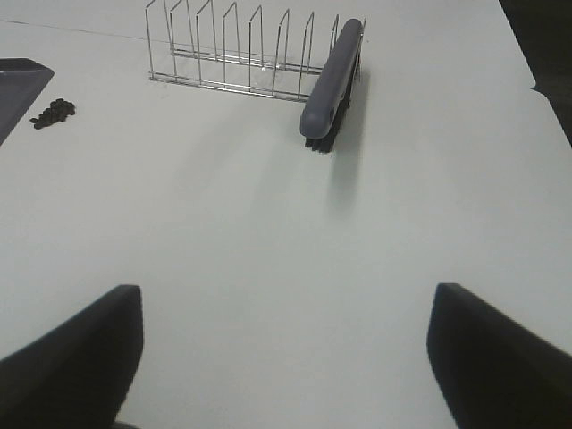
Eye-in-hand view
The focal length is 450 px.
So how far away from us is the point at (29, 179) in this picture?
About 50cm.
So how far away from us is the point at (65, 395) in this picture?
About 8cm.
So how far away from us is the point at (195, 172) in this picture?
About 53cm.
